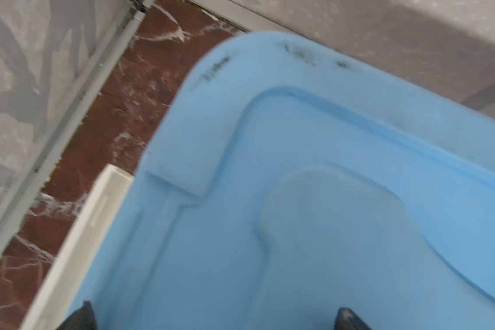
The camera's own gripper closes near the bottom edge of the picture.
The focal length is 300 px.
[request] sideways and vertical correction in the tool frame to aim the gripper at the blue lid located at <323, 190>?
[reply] Right 0.041 m, then up 0.031 m
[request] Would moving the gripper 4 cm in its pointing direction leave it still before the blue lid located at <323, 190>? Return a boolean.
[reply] False
